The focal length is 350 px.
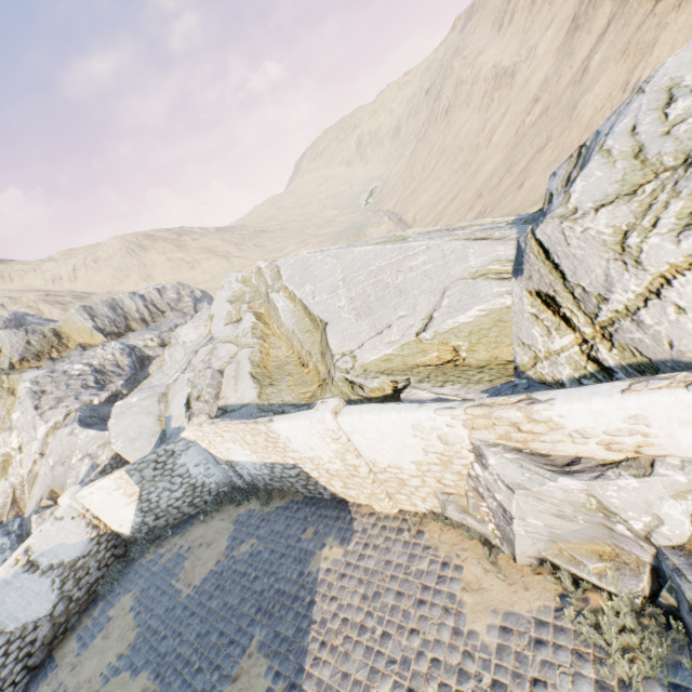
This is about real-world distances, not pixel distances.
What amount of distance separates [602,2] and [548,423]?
53.3 m

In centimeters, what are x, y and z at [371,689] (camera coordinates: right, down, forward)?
(42, 569, 574)

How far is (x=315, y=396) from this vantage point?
11.7 m

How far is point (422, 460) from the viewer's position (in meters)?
6.85

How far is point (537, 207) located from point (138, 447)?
30.3 metres

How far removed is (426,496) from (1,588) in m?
13.2

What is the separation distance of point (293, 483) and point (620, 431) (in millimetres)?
8633

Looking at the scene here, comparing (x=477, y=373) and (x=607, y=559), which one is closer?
(x=607, y=559)

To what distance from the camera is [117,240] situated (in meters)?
76.2

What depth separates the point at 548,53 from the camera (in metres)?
43.7

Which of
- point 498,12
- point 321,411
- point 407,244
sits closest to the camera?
point 321,411

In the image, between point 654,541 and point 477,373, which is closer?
point 654,541

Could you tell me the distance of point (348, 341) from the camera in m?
10.7

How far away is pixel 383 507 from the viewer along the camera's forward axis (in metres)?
8.48

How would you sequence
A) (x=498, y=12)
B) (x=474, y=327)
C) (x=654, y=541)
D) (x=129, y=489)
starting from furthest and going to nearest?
(x=498, y=12), (x=129, y=489), (x=474, y=327), (x=654, y=541)

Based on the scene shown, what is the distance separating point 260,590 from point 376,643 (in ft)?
12.0

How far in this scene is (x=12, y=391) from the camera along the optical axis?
26.2 meters

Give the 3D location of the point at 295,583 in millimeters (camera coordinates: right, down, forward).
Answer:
(-1199, 5659, 8250)

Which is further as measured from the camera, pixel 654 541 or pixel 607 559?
pixel 607 559

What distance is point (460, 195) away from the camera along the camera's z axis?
143 feet

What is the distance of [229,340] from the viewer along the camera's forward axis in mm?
17609

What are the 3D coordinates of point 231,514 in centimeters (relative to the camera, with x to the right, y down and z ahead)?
(-395, 582, 1198)

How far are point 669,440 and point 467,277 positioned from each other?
18.0ft
